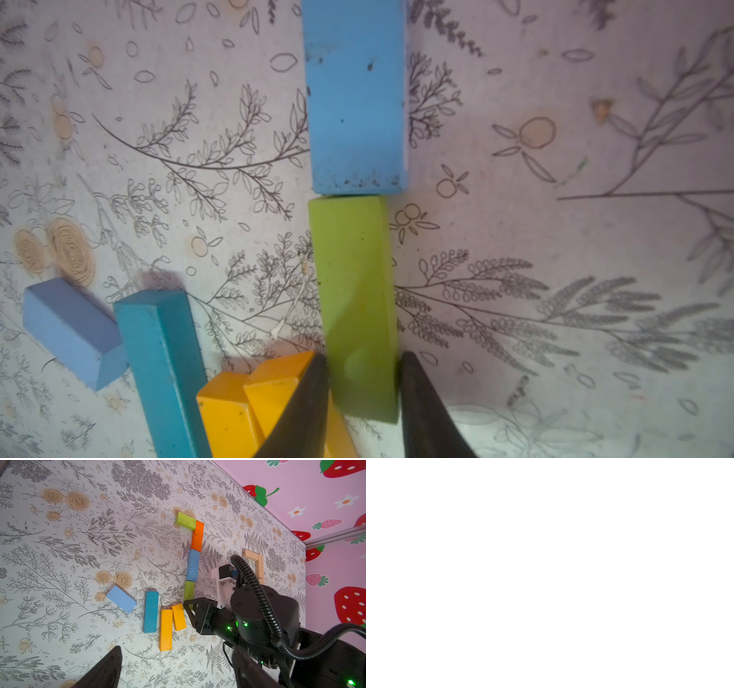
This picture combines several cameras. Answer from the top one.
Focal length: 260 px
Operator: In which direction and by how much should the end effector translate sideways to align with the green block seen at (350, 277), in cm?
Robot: That's 0.4 centimetres left.
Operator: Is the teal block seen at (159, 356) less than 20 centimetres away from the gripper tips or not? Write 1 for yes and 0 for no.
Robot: 1
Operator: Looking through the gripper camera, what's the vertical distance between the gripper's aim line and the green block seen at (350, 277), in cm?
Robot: Approximately 3.7 centimetres up.
